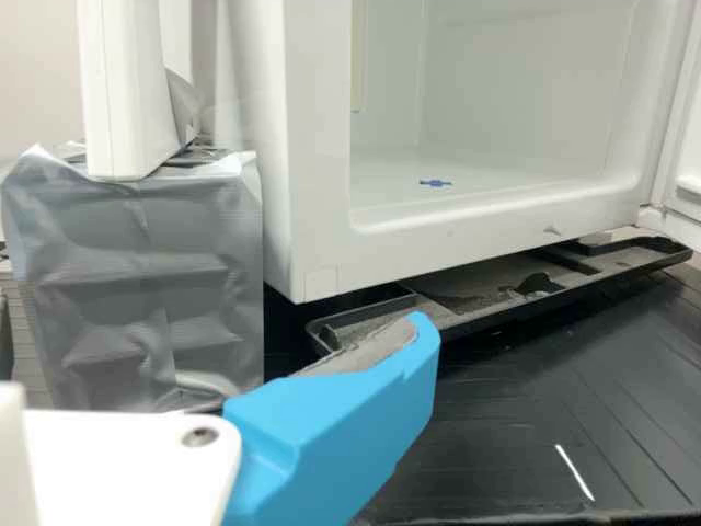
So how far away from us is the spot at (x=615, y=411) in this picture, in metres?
Close to 0.230 m.
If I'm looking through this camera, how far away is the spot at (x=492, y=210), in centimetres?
It's about 29.7 cm away.
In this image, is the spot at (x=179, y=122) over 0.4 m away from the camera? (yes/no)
no
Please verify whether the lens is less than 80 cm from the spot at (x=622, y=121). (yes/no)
yes
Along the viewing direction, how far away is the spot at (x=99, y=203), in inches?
It's about 7.3 in away.
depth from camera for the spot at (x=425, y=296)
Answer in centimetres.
It's roughly 29.7 cm from the lens.
